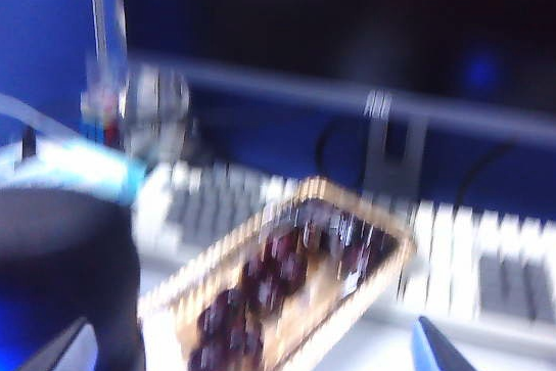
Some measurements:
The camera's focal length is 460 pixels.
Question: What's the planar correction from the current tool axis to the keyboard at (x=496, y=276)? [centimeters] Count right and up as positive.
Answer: (18, -24)

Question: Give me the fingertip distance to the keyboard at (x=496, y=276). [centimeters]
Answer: 37

